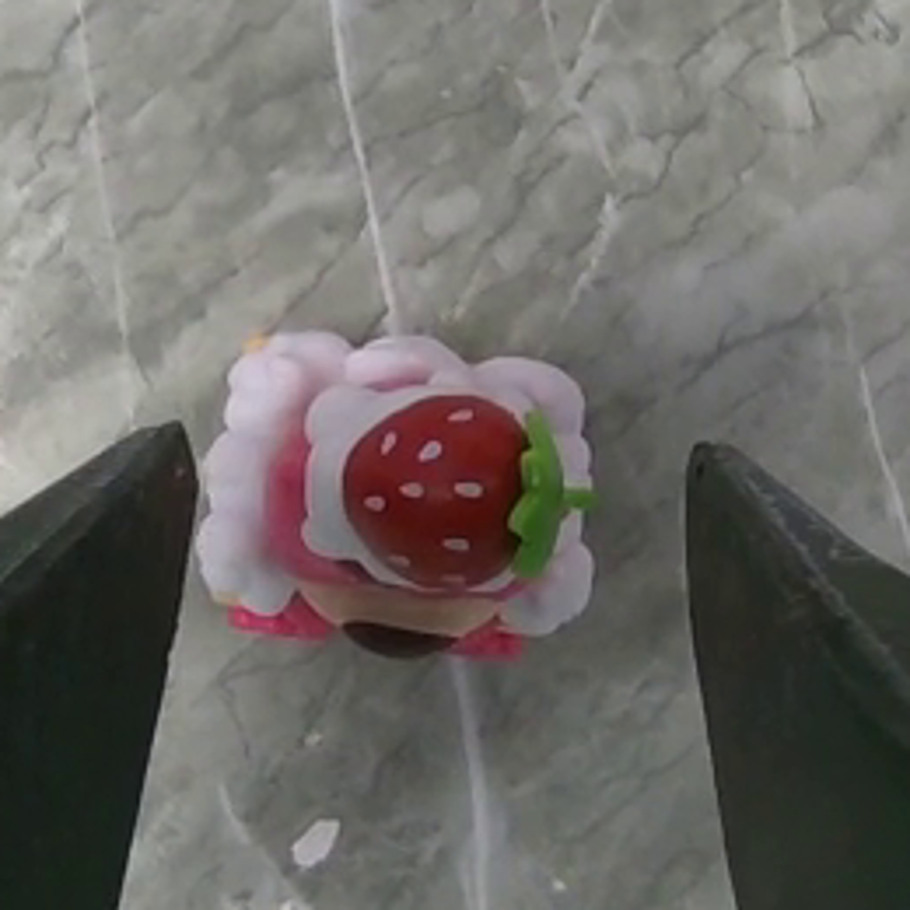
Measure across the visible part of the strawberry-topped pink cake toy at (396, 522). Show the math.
Physical span ≈ 4.1 cm
Opposite edges: (391, 656), (404, 338)
Apparent span = √((404 - 391)² + (656 - 338)²) = 318 px
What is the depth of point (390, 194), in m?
0.217
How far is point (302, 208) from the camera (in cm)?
21.4
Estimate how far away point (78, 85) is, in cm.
21.0
